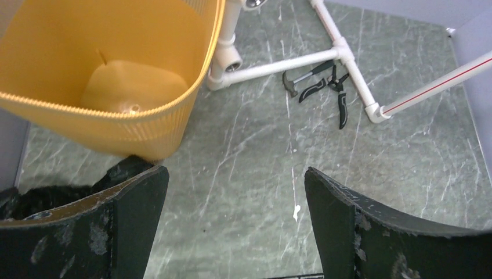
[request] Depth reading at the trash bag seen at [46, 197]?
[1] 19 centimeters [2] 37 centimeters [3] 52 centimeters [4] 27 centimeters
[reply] 2
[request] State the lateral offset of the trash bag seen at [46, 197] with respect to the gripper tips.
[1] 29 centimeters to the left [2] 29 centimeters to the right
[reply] 1
